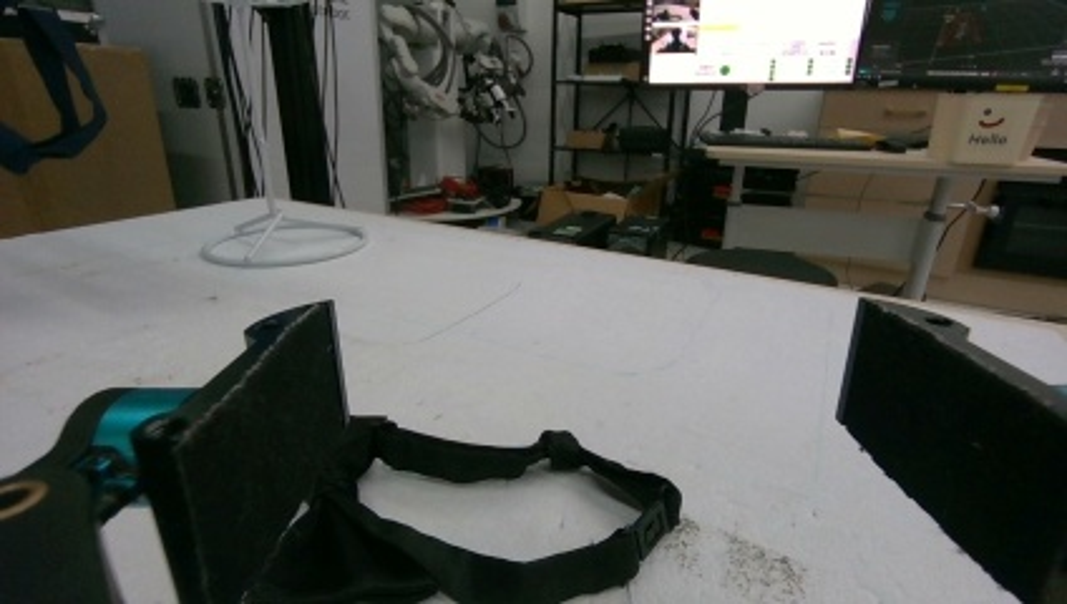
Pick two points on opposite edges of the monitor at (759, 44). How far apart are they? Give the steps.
True size: about 58.6 cm
Endpoints: (645, 44), (859, 44)
Size in pixels = 859 - 645 = 214 px
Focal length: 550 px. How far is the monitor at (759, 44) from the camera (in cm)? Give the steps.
Depth = focal length * true size / size in pixels = 550 * 58.6 / 214 = 150.6 cm
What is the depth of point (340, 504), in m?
0.167
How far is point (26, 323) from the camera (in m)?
0.328
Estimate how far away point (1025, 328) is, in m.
0.345
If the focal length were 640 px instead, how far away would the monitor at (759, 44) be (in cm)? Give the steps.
Depth = focal length * true size / size in pixels = 640 * 58.6 / 214 = 175.3 cm
